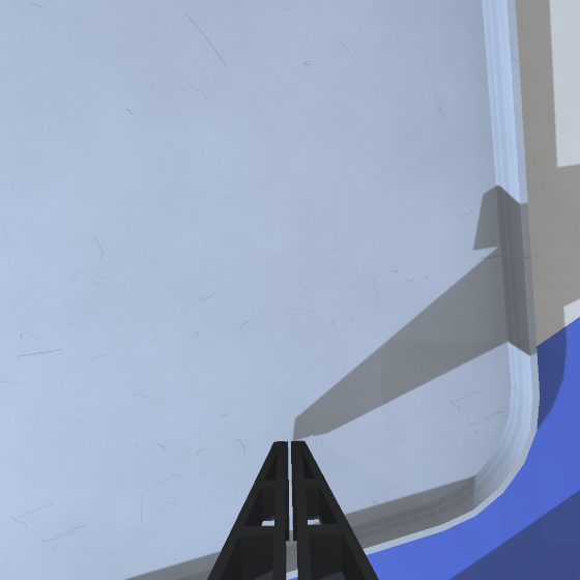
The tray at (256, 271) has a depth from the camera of 5.3 inches.
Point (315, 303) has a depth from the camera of 5.6 inches.
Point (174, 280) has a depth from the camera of 5.2 inches.
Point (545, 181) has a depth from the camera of 6.0 inches.
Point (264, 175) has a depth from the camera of 5.2 inches.
